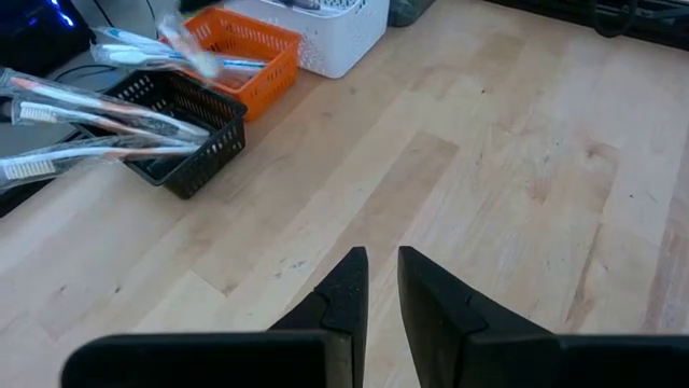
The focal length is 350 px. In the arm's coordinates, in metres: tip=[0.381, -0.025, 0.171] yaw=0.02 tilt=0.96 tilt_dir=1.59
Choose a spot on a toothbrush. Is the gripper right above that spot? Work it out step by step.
Toothbrush: pixel (41, 89)
Where the gripper would land: (363, 361)
Gap right in the picture ≈ -0.309 m
Gap up in the picture ≈ 0.230 m
Picture right, in the arm's axes = (cos(yaw), sin(yaw)) = (cos(0.02), sin(0.02)) = (1.000, 0.020)
Picture up, in the arm's axes = (-sin(yaw), cos(yaw)) = (-0.020, 1.000)
Move = gap right · picture right + gap up · picture up = -0.309 · (1.000, 0.020) + 0.230 · (-0.020, 1.000) = (-0.314, 0.224) m
New position = tip + move = (0.381, -0.025) + (-0.314, 0.224) = (0.067, 0.199) m
Length of the move = √((-0.314)² + 0.224²) = 0.386 m
Lined up (within 0.02 m)? 0.386 ≥ 0.02, so no
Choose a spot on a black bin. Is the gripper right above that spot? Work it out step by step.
Black bin: pixel (164, 91)
Where the gripper would land: (363, 361)
Gap right in the picture ≈ -0.227 m
Gap up in the picture ≈ 0.288 m
Picture right, in the arm's axes = (cos(yaw), sin(yaw)) = (cos(0.02), sin(0.02)) = (1.000, 0.020)
Picture up, in the arm's axes = (-sin(yaw), cos(yaw)) = (-0.020, 1.000)
Move = gap right · picture right + gap up · picture up = -0.227 · (1.000, 0.020) + 0.288 · (-0.020, 1.000) = (-0.233, 0.283) m
New position = tip + move = (0.381, -0.025) + (-0.233, 0.283) = (0.148, 0.258) m
Length of the move = √((-0.233)² + 0.283²) = 0.367 m
Lined up (within 0.02 m)? 0.367 ≥ 0.02, so no
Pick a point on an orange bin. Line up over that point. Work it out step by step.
Orange bin: pixel (230, 33)
Where the gripper would land: (363, 361)
Gap right in the picture ≈ -0.163 m
Gap up in the picture ≈ 0.384 m
Picture right, in the arm's axes = (cos(yaw), sin(yaw)) = (cos(0.02), sin(0.02)) = (1.000, 0.020)
Picture up, in the arm's axes = (-sin(yaw), cos(yaw)) = (-0.020, 1.000)
Move = gap right · picture right + gap up · picture up = -0.163 · (1.000, 0.020) + 0.384 · (-0.020, 1.000) = (-0.171, 0.381) m
New position = tip + move = (0.381, -0.025) + (-0.171, 0.381) = (0.210, 0.356) m
Length of the move = √((-0.171)² + 0.381²) = 0.418 m
Lined up already (within 0.02 m)? 0.418 ≥ 0.02, so no
